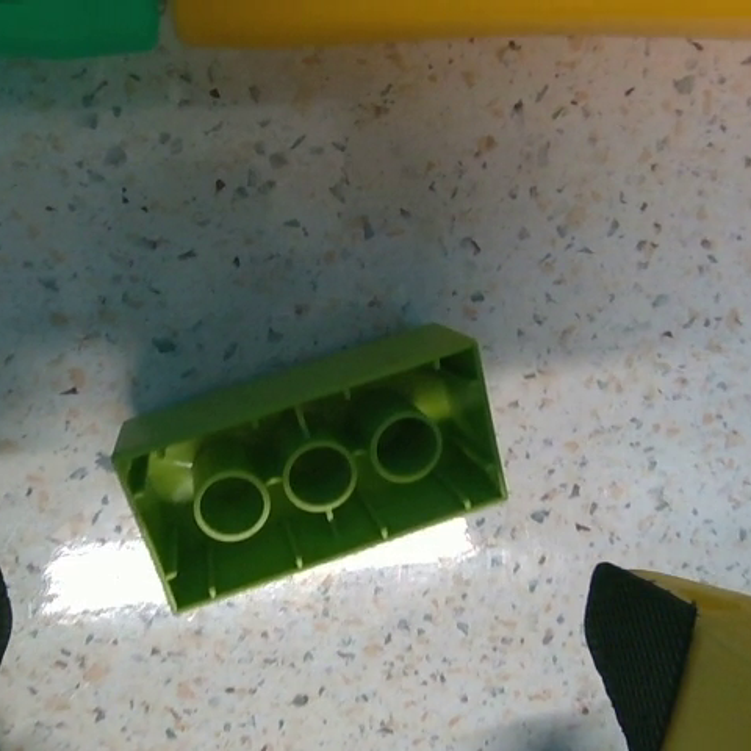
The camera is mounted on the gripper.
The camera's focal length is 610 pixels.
Prompt: Estimate how much forward motion is left before the fingertips draw even with the lime green lego at <274, 476>. No need to be exact.
Response: Approximately 2 cm

